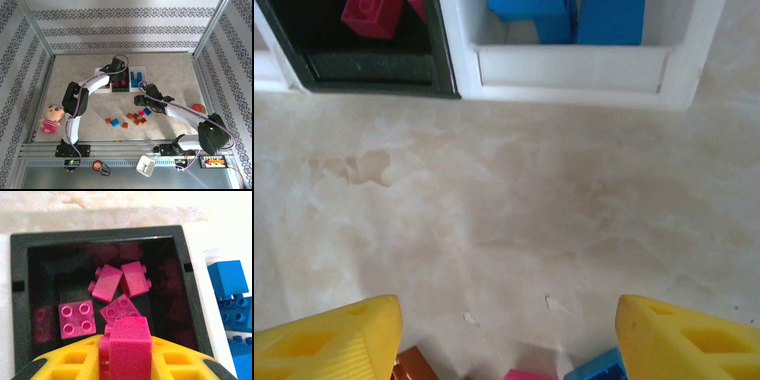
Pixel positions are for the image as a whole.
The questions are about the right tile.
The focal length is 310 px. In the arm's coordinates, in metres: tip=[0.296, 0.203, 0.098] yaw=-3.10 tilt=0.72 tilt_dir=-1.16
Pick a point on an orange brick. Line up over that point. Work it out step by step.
Orange brick: at (412, 366)
Going straight down, the gripper lands at: (555, 286)
Error right in the picture ≈ -0.082 m
Error up in the picture ≈ -0.045 m
Picture right, in the arm's axes = (cos(yaw), sin(yaw)) = (cos(-3.10), sin(-3.10)) = (-0.999, -0.042)
Picture up, in the arm's axes = (-sin(yaw), cos(yaw)) = (0.042, -0.999)
Move = error right × picture right + error up × picture up = -0.082 × (-0.999, -0.042) + (-0.045) × (0.042, -0.999) = (0.080, 0.048) m
New position = tip + move = (0.296, 0.203) + (0.080, 0.048) = (0.376, 0.251) m
Length of the move = √(0.080² + 0.048²) = 0.093 m
Already lined up (within 0.02 m)? 0.093 ≥ 0.02, so no
